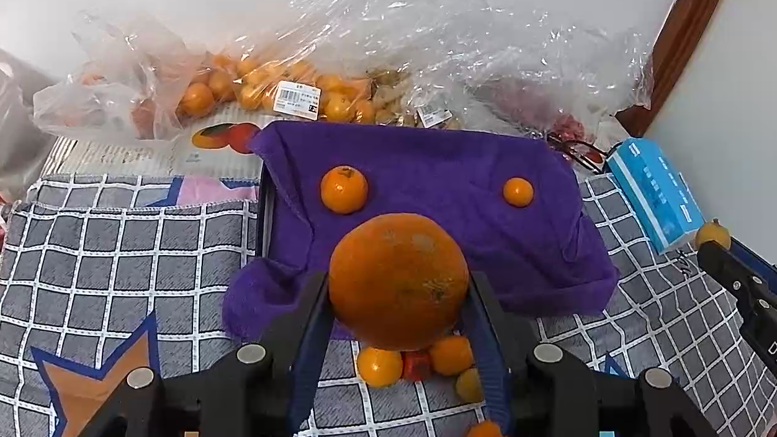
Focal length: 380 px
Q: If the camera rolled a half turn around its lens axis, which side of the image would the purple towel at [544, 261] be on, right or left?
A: Left.
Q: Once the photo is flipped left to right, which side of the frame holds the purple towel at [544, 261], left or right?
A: Left.
